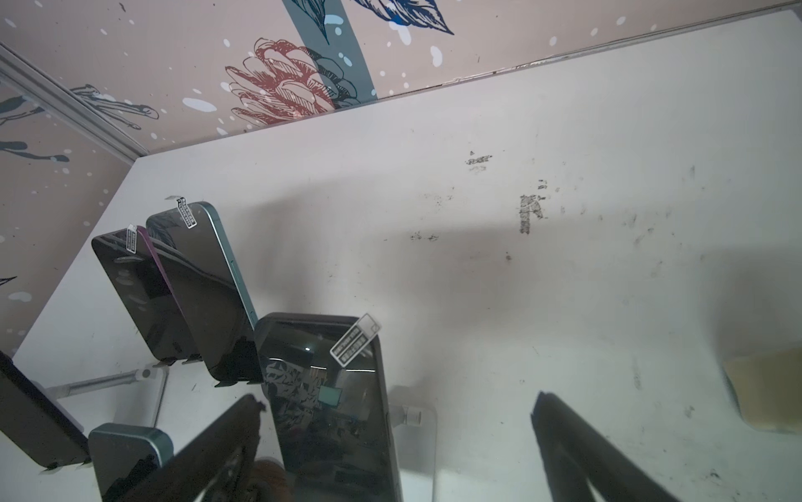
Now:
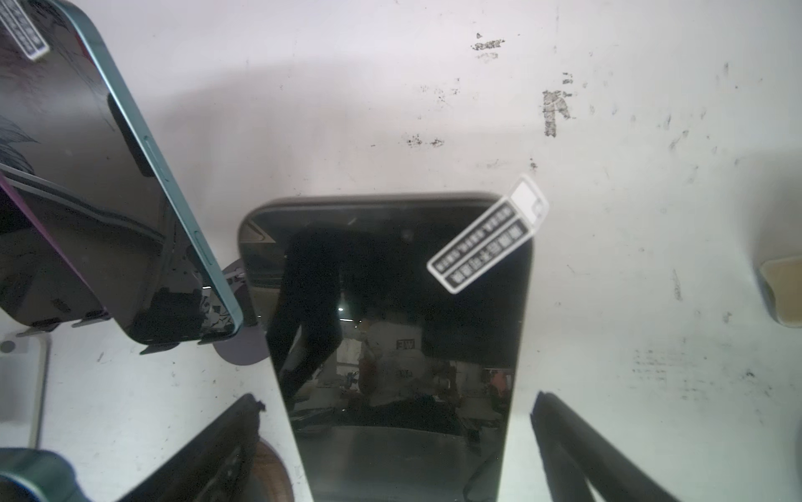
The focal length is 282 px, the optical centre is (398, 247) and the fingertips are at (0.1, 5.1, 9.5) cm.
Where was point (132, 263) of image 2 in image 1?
[224, 317]
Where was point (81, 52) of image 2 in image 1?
[209, 225]
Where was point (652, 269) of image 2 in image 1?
[614, 356]
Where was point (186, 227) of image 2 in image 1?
[246, 308]
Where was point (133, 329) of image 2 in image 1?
[216, 368]
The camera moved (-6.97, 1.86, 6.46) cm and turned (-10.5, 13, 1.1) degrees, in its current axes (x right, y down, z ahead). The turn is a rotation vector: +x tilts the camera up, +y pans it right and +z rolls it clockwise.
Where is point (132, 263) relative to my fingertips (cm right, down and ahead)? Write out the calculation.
In image 1: (224, 317)
Lens distortion: small, but non-square pixels can throw off triangulation
Depth ≈ 14.1 cm
Right of the camera = (x − centre x) × depth / focal length = (132 − 398) × 14.1 / 282 = -13.3 cm
Down from the camera = (y − centre y) × depth / focal length = (263 − 247) × 14.1 / 282 = 0.8 cm
From the fingertips = (right, down, depth) − fingertips = (-13.3, 0.8, 14.1) − (0.1, 5.1, 9.5) = (-13.4, -4.3, 4.6) cm
Would the fingertips close on that exact spot? no
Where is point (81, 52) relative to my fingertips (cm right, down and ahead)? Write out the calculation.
In image 1: (209, 225)
Lens distortion: small, but non-square pixels can throw off triangulation
Depth ≈ 10.2 cm
Right of the camera ≈ -11.5 cm
Down from the camera ≈ -6.6 cm
From the fingertips = (right, down, depth) − fingertips = (-11.5, -6.6, 10.2) − (0.1, 5.1, 9.5) = (-11.6, -11.7, 0.7) cm
Would the fingertips close on that exact spot? no
